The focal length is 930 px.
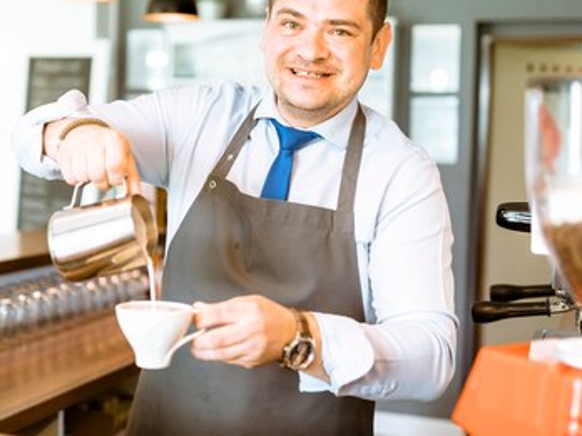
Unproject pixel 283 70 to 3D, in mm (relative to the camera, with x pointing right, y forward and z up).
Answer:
(-15, 1786, 283)

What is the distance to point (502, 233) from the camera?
545 centimetres

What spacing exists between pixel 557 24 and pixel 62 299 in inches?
124

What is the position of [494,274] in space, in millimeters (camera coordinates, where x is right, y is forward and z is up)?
(1160, 5423, -323)

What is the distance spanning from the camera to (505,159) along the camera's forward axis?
218 inches

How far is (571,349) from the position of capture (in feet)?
2.99

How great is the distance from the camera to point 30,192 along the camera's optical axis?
5.54 meters

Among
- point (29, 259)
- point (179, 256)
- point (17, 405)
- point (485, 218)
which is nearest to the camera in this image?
point (179, 256)

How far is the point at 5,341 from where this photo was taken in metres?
3.06

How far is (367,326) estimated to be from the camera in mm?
1554

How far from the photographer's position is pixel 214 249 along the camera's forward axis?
1896 millimetres

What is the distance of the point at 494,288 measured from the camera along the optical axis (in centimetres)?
181

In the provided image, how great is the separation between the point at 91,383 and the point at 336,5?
1714 millimetres

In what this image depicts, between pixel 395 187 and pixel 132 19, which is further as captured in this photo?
pixel 132 19

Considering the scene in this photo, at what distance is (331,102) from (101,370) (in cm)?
165

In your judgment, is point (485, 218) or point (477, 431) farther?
point (485, 218)

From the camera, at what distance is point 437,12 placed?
16.7 ft

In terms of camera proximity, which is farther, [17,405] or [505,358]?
[17,405]

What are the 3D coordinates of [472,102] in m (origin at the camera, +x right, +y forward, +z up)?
(0.98, 5.09, 0.63)

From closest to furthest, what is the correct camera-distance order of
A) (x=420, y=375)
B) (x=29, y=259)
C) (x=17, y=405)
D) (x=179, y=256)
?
(x=420, y=375) < (x=179, y=256) < (x=17, y=405) < (x=29, y=259)

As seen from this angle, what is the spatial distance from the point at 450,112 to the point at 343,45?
11.3 feet

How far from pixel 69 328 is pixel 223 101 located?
164 cm

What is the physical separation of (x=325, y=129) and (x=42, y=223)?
3932 mm
